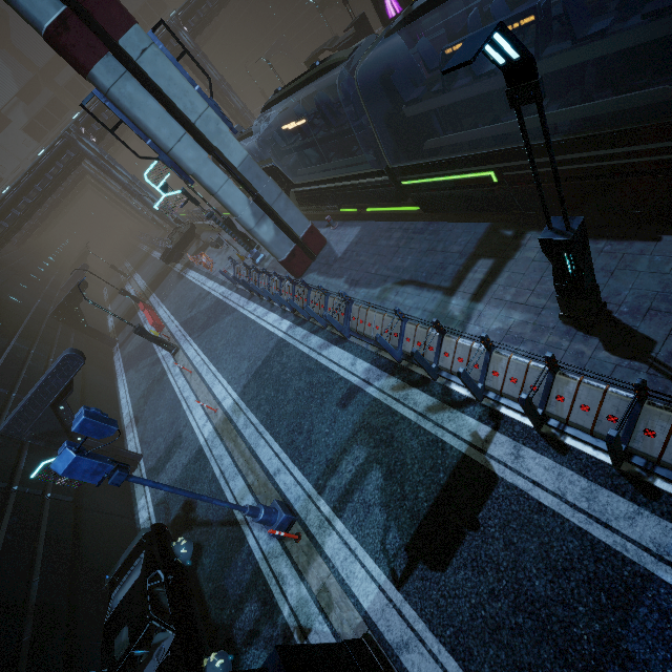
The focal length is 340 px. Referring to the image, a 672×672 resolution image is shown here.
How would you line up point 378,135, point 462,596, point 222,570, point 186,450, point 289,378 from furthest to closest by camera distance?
1. point 186,450
2. point 289,378
3. point 378,135
4. point 222,570
5. point 462,596

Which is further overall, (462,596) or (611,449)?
(462,596)

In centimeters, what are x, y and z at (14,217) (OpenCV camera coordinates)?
(-2701, -992, 2820)

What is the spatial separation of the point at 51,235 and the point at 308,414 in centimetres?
8810

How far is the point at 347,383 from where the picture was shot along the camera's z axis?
9.83m

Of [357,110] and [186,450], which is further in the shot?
[186,450]

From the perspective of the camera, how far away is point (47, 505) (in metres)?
10.5

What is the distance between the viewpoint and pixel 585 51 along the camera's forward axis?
562 cm

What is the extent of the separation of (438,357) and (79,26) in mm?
12841

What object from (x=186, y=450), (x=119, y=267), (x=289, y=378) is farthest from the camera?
(x=119, y=267)

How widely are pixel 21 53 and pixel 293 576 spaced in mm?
82727

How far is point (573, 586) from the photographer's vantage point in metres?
4.90

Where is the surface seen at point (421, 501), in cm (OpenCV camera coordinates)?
(174, 335, 681)

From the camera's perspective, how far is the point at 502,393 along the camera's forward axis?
6691 millimetres

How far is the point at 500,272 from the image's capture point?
28.4 feet

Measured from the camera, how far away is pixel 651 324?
6.05 meters

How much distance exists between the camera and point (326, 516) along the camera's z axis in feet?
26.0

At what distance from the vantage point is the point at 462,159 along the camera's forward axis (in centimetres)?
872

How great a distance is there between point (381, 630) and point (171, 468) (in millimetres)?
10052

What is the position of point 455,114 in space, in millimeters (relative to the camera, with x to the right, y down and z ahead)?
(3583, -6645, 10102)

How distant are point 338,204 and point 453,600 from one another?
14088mm

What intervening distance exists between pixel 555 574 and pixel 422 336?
16.2 ft

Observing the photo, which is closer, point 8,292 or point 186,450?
point 186,450
